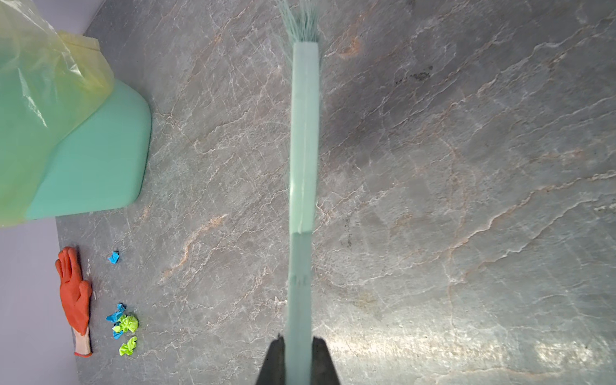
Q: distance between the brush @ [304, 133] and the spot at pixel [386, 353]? 0.220 m.
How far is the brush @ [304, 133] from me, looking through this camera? 0.097 m.
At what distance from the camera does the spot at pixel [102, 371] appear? 0.541 m.
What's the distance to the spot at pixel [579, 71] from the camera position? 0.177 m.
